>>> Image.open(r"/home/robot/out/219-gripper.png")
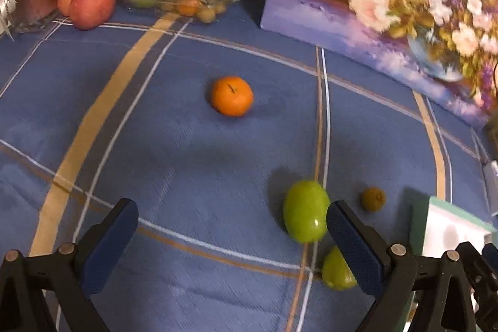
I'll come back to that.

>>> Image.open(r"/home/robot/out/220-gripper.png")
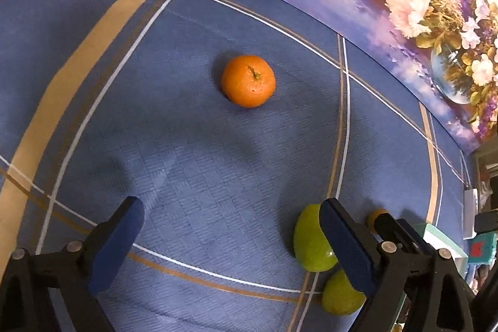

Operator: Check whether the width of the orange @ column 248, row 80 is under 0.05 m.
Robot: yes
